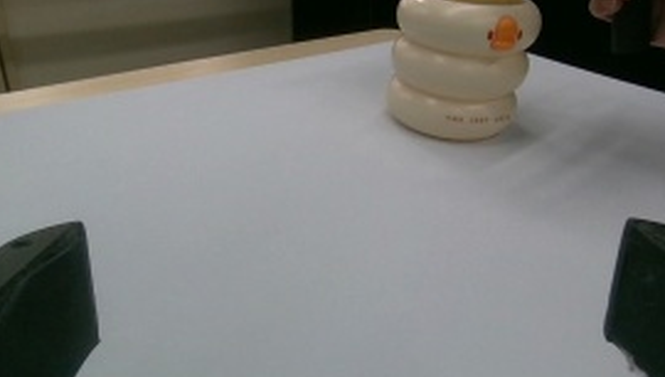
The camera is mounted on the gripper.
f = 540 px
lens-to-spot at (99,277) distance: 24.2 centimeters.
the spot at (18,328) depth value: 6.9 centimeters.
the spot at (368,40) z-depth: 70.0 centimeters.
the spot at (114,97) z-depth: 42.8 centimeters.
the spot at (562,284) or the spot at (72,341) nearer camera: The spot at (72,341).
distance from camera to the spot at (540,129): 44.7 centimeters.
